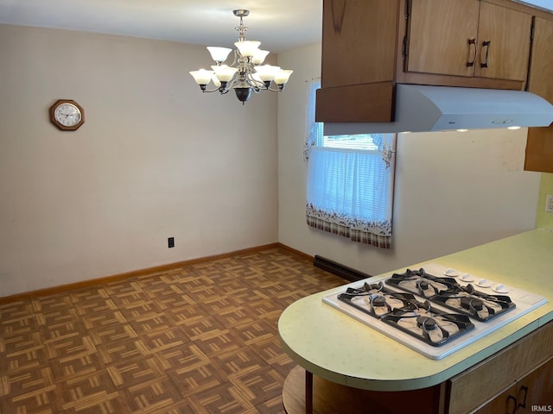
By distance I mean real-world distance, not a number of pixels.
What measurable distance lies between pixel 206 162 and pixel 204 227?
2.46ft

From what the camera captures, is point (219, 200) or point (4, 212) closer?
point (4, 212)

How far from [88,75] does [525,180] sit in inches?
147

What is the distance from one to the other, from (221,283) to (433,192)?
2223 mm

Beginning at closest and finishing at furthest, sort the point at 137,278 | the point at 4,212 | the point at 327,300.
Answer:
the point at 327,300 < the point at 4,212 < the point at 137,278

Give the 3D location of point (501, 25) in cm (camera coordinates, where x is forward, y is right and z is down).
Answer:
(177, 97, -78)

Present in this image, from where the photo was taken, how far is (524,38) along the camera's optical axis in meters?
1.89

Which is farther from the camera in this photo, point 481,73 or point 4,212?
point 4,212

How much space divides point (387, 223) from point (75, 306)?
291 cm

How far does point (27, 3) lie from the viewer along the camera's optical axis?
285cm

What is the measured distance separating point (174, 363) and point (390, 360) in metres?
1.92

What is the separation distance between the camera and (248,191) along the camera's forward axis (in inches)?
198

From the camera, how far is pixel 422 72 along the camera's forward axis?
4.88 feet

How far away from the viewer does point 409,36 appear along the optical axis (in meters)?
1.42

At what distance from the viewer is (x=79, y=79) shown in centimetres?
381

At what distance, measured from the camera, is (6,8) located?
2980 millimetres

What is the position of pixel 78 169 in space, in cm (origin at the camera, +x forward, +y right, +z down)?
(391, -188, -36)

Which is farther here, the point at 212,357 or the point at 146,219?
the point at 146,219

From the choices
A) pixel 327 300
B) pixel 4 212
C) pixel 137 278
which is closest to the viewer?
pixel 327 300

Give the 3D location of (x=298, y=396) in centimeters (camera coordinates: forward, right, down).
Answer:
(162, 9, 75)

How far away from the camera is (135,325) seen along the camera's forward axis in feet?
10.9

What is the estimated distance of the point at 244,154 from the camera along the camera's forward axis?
16.1 ft

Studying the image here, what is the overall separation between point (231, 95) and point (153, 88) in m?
0.89
